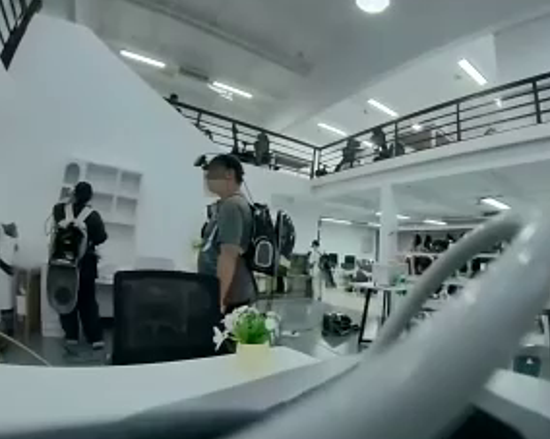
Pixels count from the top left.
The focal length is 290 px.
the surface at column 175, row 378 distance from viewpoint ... 33.3 in
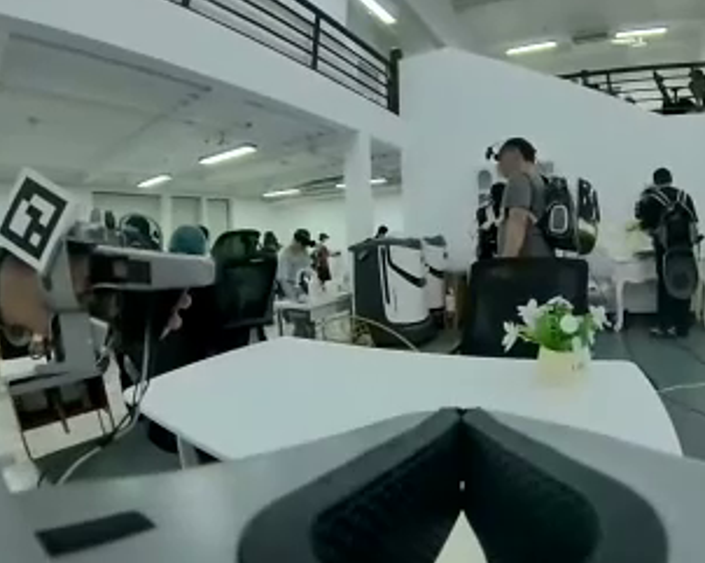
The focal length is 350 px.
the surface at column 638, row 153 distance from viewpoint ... 111.3 in
